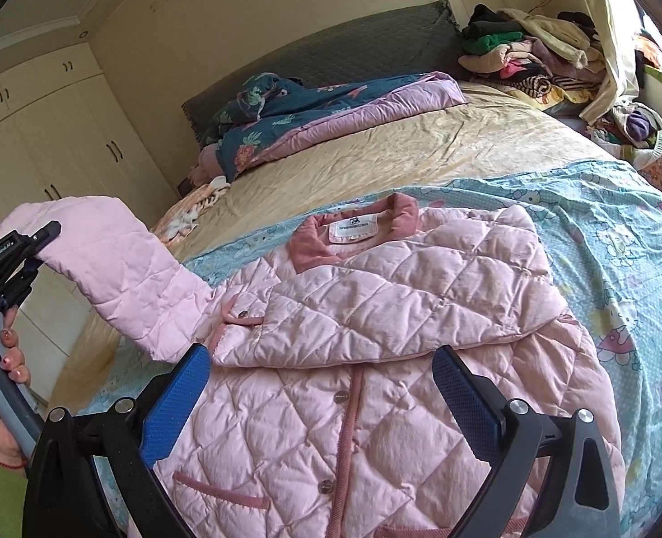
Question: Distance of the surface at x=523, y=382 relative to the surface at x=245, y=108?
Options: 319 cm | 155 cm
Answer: 155 cm

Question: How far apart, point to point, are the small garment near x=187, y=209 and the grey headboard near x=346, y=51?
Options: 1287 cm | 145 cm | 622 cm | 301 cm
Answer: 145 cm

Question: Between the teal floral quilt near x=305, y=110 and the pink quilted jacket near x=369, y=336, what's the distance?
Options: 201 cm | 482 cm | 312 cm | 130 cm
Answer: 130 cm

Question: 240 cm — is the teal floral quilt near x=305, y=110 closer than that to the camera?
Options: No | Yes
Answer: Yes

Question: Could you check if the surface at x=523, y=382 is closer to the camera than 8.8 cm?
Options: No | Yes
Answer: No

